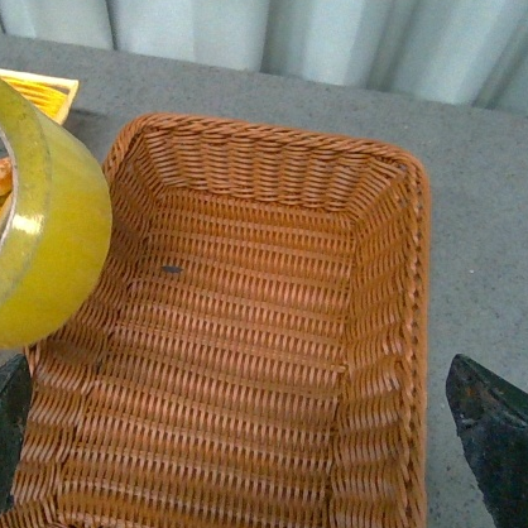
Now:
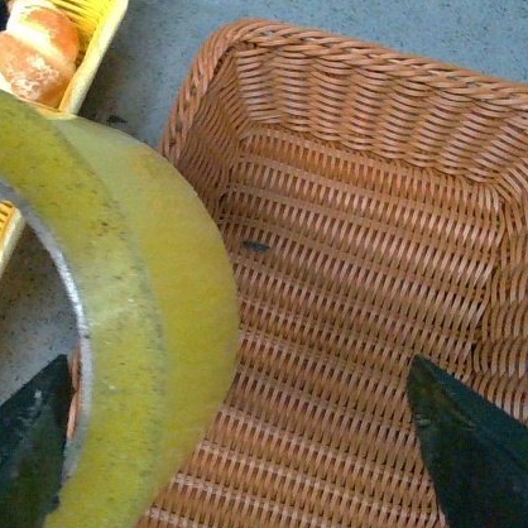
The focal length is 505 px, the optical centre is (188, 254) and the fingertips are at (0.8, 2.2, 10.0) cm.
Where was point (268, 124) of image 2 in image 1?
[177, 187]
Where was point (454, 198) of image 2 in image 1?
[317, 224]
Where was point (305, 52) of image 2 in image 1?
[192, 129]
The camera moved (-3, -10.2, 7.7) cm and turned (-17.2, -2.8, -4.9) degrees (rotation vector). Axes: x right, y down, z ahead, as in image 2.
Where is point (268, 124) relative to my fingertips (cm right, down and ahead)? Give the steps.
Match in image 1: (177, 187)
Lens distortion: small
Corrected for the turn = (177, 187) rotated by (17.2, 2.8, 4.9) degrees = (215, 22)
Disparity in y = 22 - 124 = -102 px
Pixels from centre = 22 - 254 = -232 px
Depth = (focal length * move down - pixels from centre * move ahead) / disparity = (505 * (-10.2) - (-232) * 7.7) / (-102) = (-5151 - (-1786.4)) / (-102) = -3364.6 / (-102) = 33.0 cm
Right of the camera = (x - centre x) * depth / focal length = (268 - 188) * 33.0 / 505 = 5.2 cm
Down from the camera = (y - centre y) * depth / focal length = (124 - 254) * 33.0 / 505 = -8.5 cm
From the fingertips = (right, down, depth) - fingertips = (5.2, -8.5, 33.0) - (0.8, 2.2, 10.0) = (4.4, -10.7, 23.0) cm
Between the fingers? no
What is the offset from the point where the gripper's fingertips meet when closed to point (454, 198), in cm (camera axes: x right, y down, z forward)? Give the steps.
Match in image 1: (317, 224)
Lens distortion: small
Corrected for the turn = (317, 224) rotated by (17.2, 2.8, 4.9) degrees = (362, 76)
Disparity in y = 76 - 198 = -122 px
Pixels from centre = 76 - 254 = -178 px
Depth = (focal length * move down - pixels from centre * move ahead) / disparity = (505 * (-10.2) - (-178) * 7.7) / (-122) = (-5151 - (-1370.6)) / (-122) = -3780.4 / (-122) = 31.0 cm
Right of the camera = (x - centre x) * depth / focal length = (454 - 188) * 31.0 / 505 = 16.3 cm
Down from the camera = (y - centre y) * depth / focal length = (198 - 254) * 31.0 / 505 = -3.4 cm
From the fingertips = (right, down, depth) - fingertips = (16.3, -3.4, 31.0) - (0.8, 2.2, 10.0) = (15.5, -5.6, 21.0) cm
Between the fingers? no
